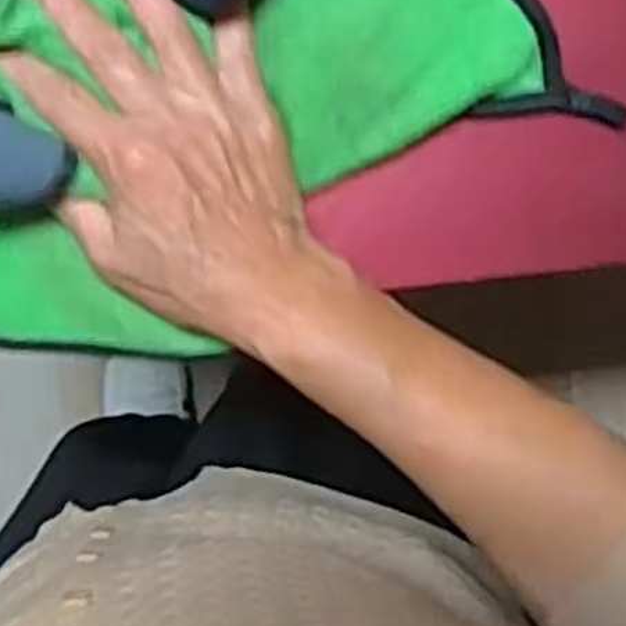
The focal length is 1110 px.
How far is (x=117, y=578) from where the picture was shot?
367 mm

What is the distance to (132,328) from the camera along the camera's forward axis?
1.484 feet

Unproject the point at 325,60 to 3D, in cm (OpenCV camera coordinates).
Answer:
(0.5, -10.1, 44.1)

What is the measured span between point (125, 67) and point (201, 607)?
20.4 cm

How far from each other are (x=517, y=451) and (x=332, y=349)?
0.254 feet

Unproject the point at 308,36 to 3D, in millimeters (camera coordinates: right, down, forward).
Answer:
(-2, -110, 438)

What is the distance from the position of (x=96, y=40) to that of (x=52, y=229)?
0.079 metres

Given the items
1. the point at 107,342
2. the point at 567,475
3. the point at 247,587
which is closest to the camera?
the point at 247,587

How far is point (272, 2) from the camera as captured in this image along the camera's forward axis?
0.438 m

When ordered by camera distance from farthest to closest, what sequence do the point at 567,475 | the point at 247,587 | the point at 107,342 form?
the point at 107,342 → the point at 567,475 → the point at 247,587

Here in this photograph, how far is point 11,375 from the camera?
48.88 inches

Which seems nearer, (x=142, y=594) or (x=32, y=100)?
(x=142, y=594)

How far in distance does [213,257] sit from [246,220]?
0.020m

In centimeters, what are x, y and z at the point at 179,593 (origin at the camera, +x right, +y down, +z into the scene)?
(-4.1, 8.5, 34.3)

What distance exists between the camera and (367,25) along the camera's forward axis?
0.443m

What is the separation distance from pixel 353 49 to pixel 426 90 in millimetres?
35

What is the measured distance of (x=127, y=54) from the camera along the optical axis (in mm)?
419

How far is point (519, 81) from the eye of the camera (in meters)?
0.460

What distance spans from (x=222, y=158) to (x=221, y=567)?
15.1 centimetres

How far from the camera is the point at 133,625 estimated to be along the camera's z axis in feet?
1.084

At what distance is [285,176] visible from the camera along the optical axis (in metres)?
0.436

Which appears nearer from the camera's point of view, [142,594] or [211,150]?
[142,594]
